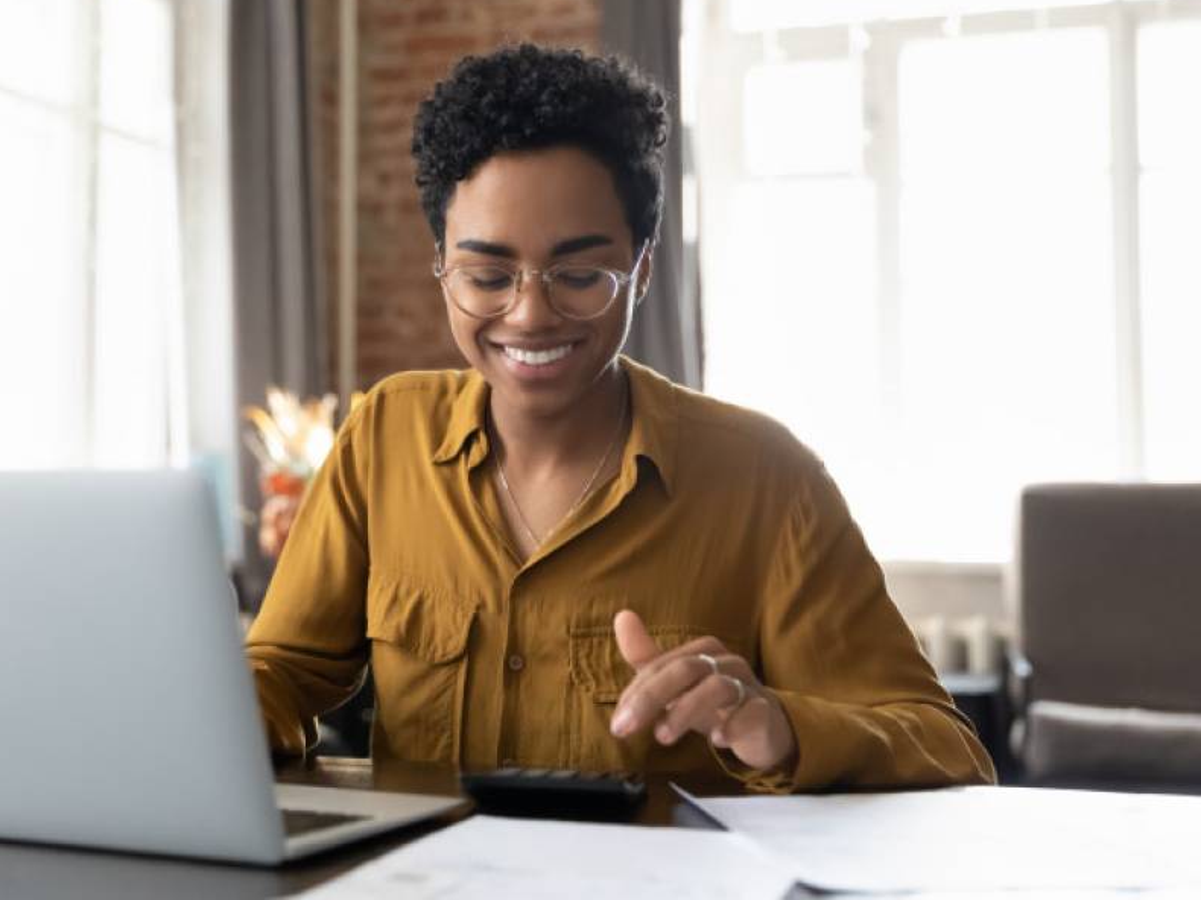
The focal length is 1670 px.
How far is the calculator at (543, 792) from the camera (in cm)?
119.1
